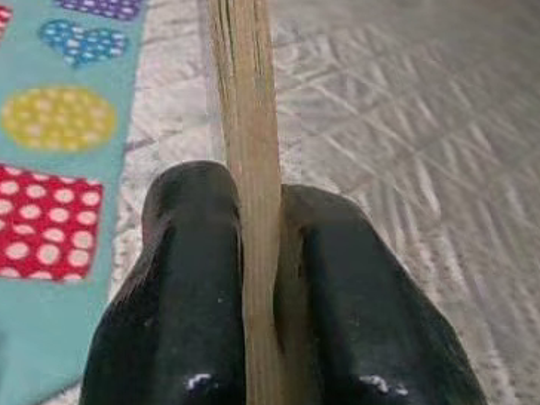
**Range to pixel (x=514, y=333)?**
Around 0.638 m

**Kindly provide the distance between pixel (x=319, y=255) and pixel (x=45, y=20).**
Around 0.863 m

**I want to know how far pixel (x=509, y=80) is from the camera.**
Around 1.102 m

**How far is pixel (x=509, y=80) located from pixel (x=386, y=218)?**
Around 0.538 m

